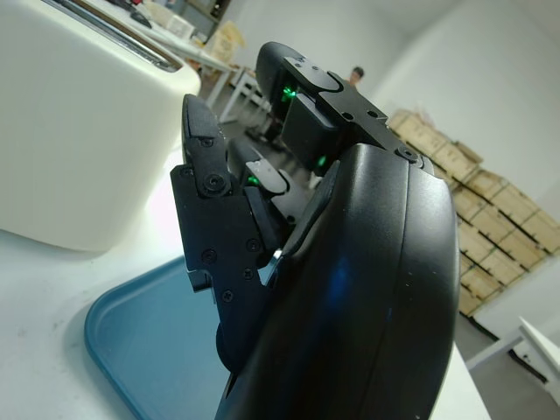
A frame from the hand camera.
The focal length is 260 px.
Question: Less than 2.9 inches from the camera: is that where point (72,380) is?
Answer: no

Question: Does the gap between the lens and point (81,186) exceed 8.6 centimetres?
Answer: yes

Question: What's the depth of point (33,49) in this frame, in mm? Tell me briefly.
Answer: The depth of point (33,49) is 136 millimetres.

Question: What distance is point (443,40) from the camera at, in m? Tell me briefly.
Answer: Along the camera's viewing axis, point (443,40) is 2.966 metres out.

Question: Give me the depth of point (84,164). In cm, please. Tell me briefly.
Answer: The estimated depth of point (84,164) from the camera is 17.8 centimetres.

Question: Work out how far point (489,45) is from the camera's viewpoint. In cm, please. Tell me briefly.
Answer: Point (489,45) appears at a camera distance of 282.3 centimetres.

